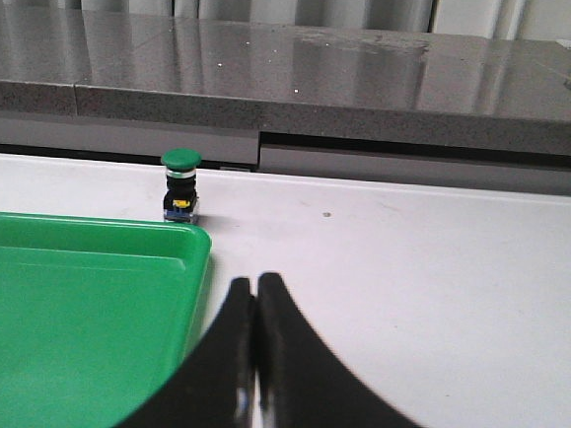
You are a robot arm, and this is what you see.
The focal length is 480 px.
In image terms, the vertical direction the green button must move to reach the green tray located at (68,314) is down.
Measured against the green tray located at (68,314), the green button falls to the right in the image.
